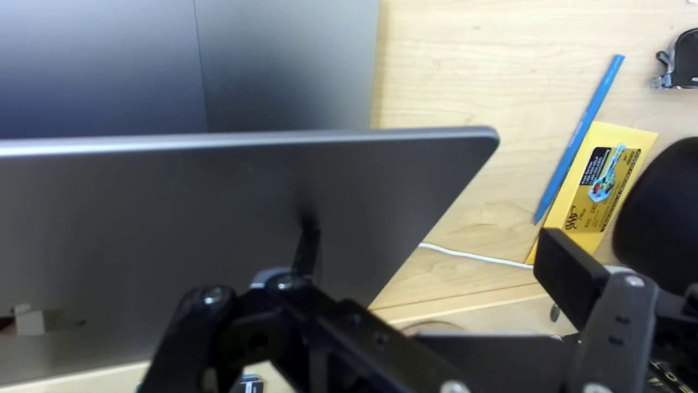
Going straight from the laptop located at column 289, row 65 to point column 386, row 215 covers 12.0 cm.
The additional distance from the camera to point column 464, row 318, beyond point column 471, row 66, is 9.0 cm.
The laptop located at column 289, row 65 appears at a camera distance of 23.1 cm.
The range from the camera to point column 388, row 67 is 26.1 cm.
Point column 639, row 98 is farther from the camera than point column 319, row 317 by 23.8 cm.
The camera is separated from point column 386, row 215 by 16.0 cm.
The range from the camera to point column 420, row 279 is 35.5 cm.
